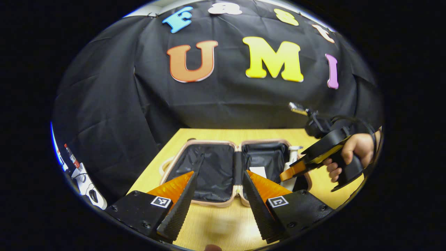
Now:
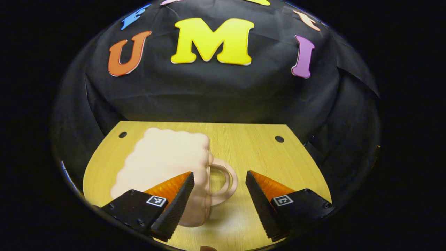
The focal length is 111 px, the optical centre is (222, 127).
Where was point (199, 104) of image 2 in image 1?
[268, 113]
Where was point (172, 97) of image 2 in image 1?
[246, 106]
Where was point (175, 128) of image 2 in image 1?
[247, 135]
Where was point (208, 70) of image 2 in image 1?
[275, 85]
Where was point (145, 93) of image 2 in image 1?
[217, 101]
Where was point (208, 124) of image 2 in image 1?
[273, 131]
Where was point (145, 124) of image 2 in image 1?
[213, 131]
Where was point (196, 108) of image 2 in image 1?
[265, 117]
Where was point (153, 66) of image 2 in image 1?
[228, 77]
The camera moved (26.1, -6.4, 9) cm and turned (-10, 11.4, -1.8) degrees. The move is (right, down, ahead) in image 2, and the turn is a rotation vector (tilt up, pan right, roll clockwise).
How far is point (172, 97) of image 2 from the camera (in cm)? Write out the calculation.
Match in image 1: (246, 106)
Lens distortion: too large to triangulate
Estimated depth ≈ 48.8 cm
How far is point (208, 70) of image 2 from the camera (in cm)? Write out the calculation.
Match in image 1: (275, 85)
Lens distortion: too large to triangulate
Estimated depth ≈ 42.0 cm
